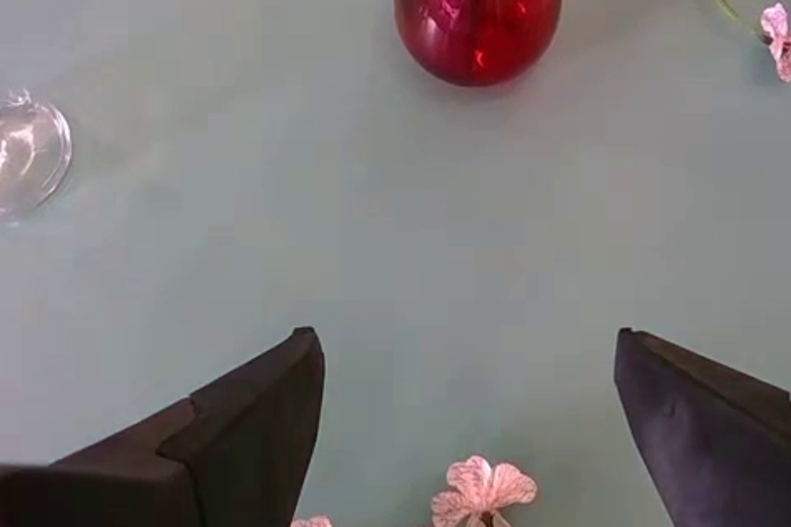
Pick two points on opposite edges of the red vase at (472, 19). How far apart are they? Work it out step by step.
Actual span ≈ 6.7 cm
Endpoints: (396, 19), (559, 19)
Span in pixels = 559 - 396 = 163 px
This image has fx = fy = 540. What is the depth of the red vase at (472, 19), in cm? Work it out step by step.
Distance from the camera = focal length * actual span / span in pixels = 540 * 6.7 / 163 = 22.2 cm
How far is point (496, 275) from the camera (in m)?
0.218
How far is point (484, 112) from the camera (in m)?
0.237
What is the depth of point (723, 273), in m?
0.215
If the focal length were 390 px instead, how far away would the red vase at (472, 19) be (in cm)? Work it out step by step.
Distance from the camera = focal length * actual span / span in pixels = 390 * 6.7 / 163 = 16.0 cm
